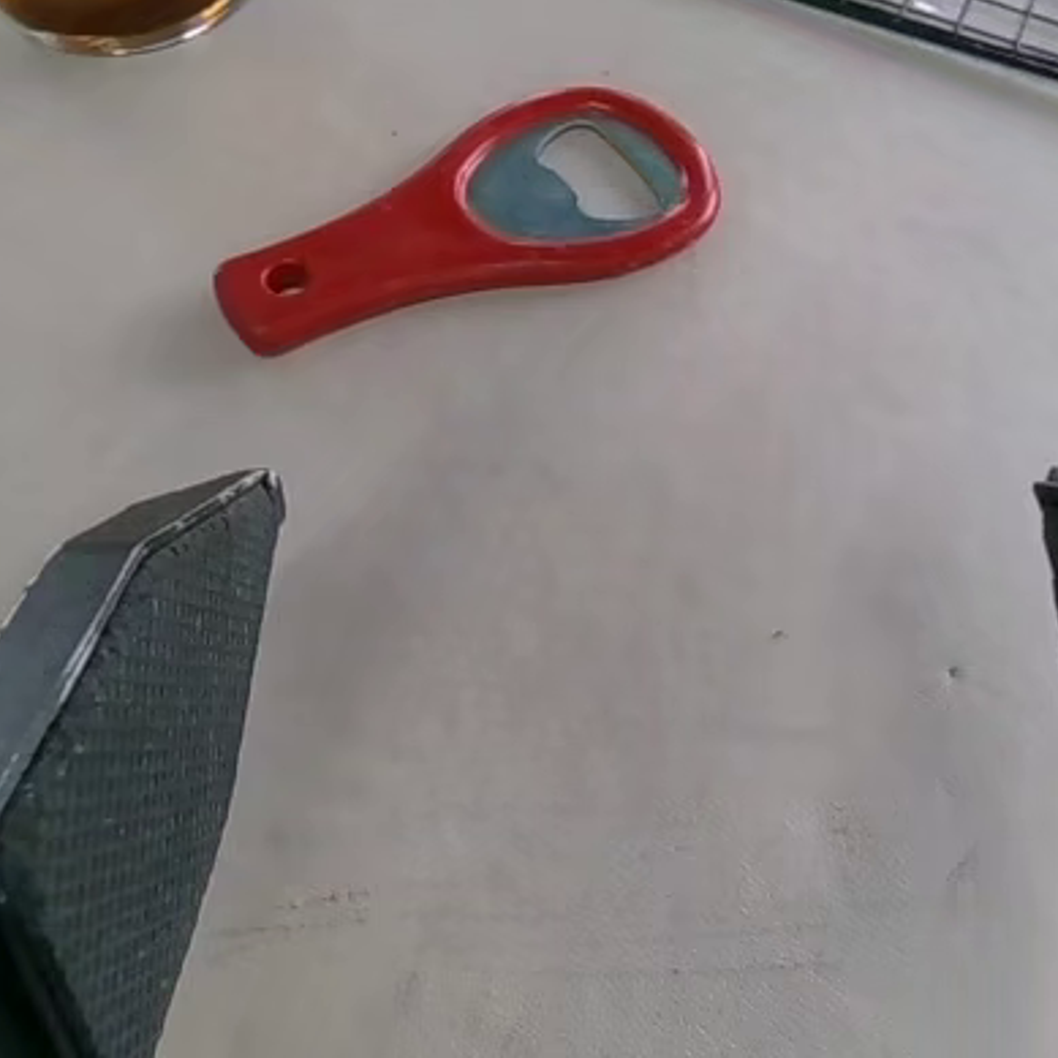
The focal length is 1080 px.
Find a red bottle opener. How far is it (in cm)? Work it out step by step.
Position in the image: (477, 221)
Endpoints: (215, 276), (705, 154)
Size in the image = √((705 - 215)² + (276 - 154)²) = 505 px
Actual size ≈ 8.7 cm
Distance = focal length × actual size / size in the image = 1080 × 8.7 / 505 = 18.6 cm
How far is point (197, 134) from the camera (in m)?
0.192
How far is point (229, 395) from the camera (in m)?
0.158
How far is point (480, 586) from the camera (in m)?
0.144
